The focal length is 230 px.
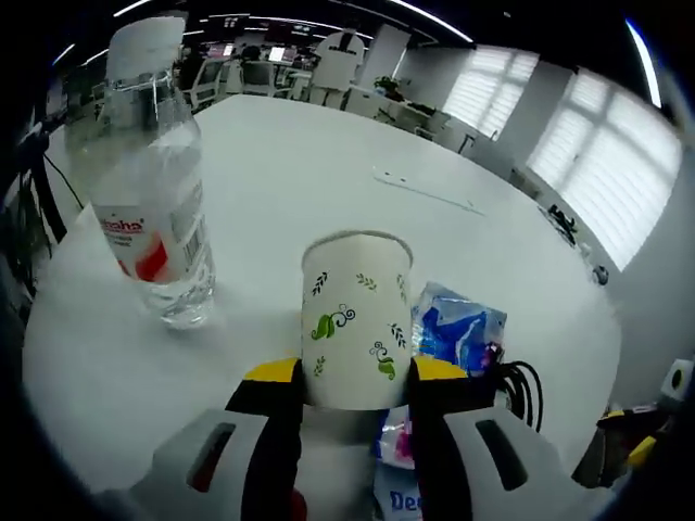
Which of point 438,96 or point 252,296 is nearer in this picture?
point 252,296

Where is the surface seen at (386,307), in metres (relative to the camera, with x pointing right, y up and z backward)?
(0.013, -0.021, -0.098)

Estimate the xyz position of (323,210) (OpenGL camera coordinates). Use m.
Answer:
(-0.039, 0.058, -0.269)

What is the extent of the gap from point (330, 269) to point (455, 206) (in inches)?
16.02

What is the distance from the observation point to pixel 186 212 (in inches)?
3.12

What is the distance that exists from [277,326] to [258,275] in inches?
1.92

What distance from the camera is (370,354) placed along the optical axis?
8.8 centimetres

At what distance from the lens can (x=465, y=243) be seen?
338 millimetres

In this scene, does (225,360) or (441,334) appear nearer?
(225,360)

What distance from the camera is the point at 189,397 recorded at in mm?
97

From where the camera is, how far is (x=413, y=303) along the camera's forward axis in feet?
0.706

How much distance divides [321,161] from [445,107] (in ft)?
14.183

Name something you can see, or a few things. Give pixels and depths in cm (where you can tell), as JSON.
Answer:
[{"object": "blue packet", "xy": [460, 331], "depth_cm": 16.1}, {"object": "paper cup", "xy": [356, 320], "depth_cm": 9.3}, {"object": "white table", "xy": [326, 162], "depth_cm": 36.8}, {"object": "water bottle", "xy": [151, 206]}]

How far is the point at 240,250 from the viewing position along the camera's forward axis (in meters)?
0.190

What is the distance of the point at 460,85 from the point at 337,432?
183.72 inches

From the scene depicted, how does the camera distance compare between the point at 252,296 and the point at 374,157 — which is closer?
the point at 252,296

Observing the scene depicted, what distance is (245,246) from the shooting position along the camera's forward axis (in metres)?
0.194

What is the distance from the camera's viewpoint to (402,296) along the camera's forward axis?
4.21 inches
